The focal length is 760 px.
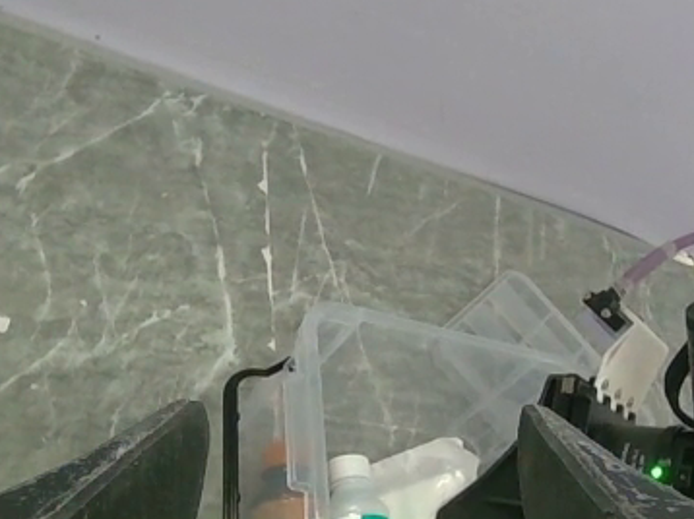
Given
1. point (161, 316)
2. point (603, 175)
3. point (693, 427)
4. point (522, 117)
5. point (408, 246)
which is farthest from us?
point (603, 175)

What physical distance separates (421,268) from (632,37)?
0.943 feet

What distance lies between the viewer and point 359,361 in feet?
1.70

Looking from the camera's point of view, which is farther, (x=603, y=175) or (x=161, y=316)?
(x=603, y=175)

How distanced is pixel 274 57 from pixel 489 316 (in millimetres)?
301

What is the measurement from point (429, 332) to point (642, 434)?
6.13 inches

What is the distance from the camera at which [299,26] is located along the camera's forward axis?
0.67 metres

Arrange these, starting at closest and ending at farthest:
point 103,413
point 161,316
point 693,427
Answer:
point 693,427, point 103,413, point 161,316

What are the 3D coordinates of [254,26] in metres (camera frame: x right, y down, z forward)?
(-0.077, -0.196, 0.668)

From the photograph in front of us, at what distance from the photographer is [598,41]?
2.297ft

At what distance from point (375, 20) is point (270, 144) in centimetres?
13.9

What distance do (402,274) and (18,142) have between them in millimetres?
317

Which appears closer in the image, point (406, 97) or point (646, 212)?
point (406, 97)

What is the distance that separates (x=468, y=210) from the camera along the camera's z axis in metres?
0.78

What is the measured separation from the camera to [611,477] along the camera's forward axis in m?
0.11

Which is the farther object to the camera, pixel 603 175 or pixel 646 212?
pixel 646 212

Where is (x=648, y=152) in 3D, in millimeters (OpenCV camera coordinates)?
(328, -117, 821)

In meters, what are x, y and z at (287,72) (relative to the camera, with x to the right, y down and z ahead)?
(-0.052, -0.168, 0.708)

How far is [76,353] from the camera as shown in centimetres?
47.8

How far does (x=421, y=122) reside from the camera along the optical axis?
2.516 feet

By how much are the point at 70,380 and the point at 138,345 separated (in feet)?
0.17

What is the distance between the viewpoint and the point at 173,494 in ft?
0.43

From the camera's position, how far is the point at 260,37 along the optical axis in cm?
67.7
